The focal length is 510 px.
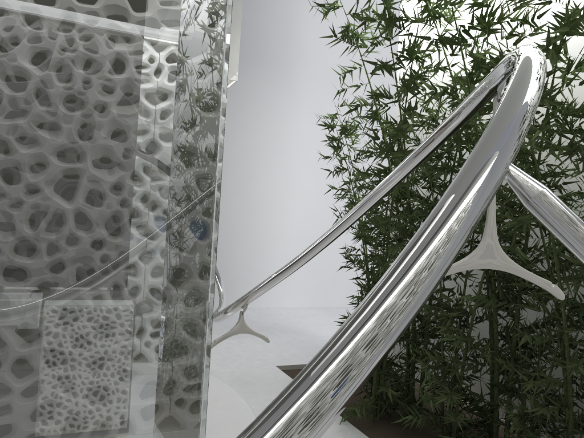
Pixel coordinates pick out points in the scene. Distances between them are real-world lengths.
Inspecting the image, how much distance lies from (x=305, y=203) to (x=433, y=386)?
19.3 feet

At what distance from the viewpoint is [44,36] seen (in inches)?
49.9

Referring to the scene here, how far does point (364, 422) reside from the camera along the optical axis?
393cm

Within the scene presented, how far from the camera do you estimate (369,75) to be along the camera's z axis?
9.69 metres

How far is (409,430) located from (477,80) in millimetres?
2683

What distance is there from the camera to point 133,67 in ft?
4.44

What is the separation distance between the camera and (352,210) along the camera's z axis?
2.35 metres

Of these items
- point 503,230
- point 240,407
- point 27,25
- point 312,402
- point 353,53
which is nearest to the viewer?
point 312,402

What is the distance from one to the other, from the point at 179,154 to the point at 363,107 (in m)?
8.62

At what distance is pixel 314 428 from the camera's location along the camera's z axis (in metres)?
0.50

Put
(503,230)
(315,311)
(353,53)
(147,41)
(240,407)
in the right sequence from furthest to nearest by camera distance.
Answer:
(353,53)
(315,311)
(240,407)
(503,230)
(147,41)

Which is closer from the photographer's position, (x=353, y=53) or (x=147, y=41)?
(x=147, y=41)

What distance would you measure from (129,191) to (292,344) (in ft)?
17.1

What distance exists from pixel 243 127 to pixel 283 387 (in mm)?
5203

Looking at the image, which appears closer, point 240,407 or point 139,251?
point 139,251

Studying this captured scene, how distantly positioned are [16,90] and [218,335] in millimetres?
5583

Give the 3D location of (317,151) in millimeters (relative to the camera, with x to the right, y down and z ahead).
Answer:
(465, -1238, 9265)

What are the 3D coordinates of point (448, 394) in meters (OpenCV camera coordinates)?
(1.06, 1.19, 3.42)

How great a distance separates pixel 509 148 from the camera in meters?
0.73

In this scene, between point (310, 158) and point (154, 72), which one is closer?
point (154, 72)

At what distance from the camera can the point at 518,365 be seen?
10.7ft

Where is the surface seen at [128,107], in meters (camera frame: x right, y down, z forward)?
(-0.44, -0.30, 1.35)

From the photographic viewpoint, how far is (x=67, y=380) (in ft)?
4.26
